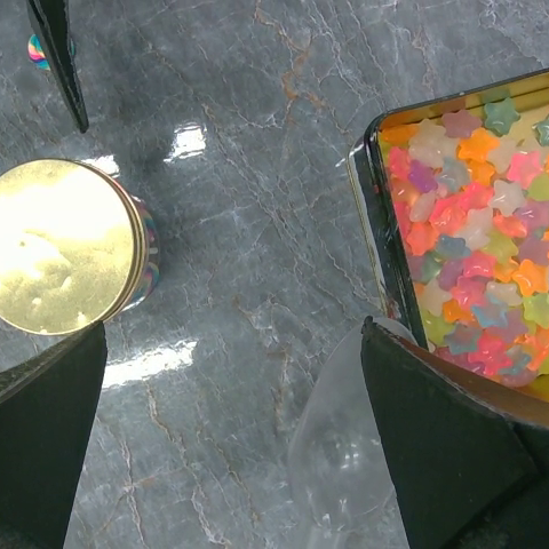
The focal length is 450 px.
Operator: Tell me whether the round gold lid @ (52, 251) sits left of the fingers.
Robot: Yes
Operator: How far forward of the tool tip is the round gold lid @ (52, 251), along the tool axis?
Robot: About 0.061 m
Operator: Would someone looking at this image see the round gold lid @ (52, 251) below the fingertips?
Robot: No
